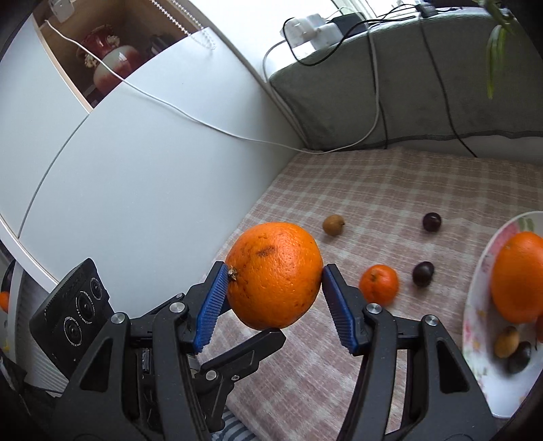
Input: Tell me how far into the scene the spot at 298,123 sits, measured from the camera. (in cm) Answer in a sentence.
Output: The depth is 46.4 centimetres.
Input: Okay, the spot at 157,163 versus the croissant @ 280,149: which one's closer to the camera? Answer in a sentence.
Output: I don't see a croissant.
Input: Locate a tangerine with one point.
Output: 378,284
